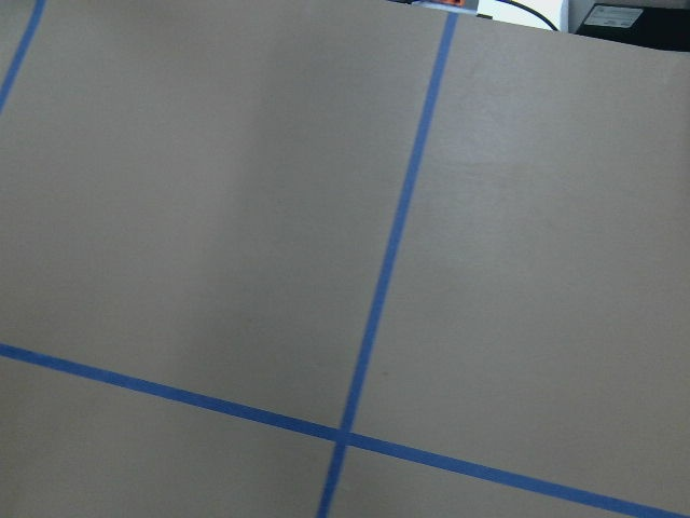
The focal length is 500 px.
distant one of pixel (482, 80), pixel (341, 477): Pixel (482, 80).
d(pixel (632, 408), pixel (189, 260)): 39.0 cm.
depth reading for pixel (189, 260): 43.3 cm.
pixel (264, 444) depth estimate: 40.4 cm.
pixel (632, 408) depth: 40.5 cm.
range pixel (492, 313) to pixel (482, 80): 21.4 cm.
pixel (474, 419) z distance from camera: 40.5 cm.
